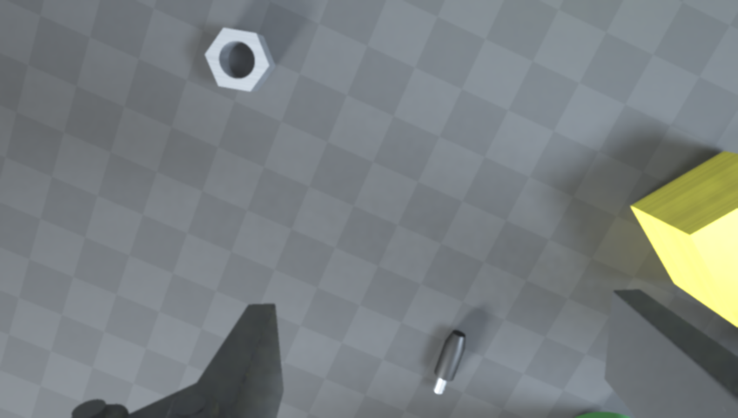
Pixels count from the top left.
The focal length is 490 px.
How big is the sideways gap from the hand to the nut, and which way?
(A) 0.085 m right
(B) 0.085 m left
Answer:
B
How far up or down in the gripper frame must the TCP shift to be aligned with the nut?
(A) 0.070 m down
(B) 0.070 m up
Answer:
B
Fingertips to the plug: how far?
(A) 0.154 m
(B) 0.282 m
(C) 0.946 m
(D) 0.516 m
Answer:
A
For the next grasp on the point at column 627, row 235, shift left or shift right?
(A) left
(B) right
Answer:
B
what move, relative to the hand itself, reaches the block
(A) 0.116 m right; 0.000 m up; 0.085 m forward
(B) 0.116 m left; 0.000 m up; 0.085 m forward
Answer:
A
sideways + vertical offset from gripper axis to the point at column 19, row 404
(A) 0.223 m left; 0.125 m down
(B) 0.223 m right; 0.125 m down
(C) 0.223 m right; 0.125 m up
(D) 0.223 m left; 0.125 m up
Answer:
A
